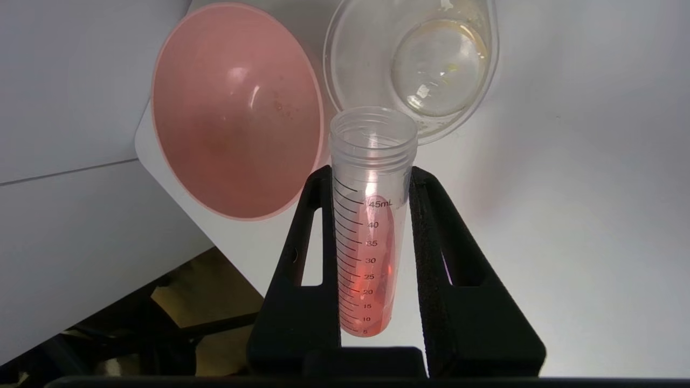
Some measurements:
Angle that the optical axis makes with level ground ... 62 degrees
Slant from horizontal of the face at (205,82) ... 66 degrees
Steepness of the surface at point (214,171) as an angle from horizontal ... 71 degrees
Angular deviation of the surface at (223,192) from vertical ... 15 degrees
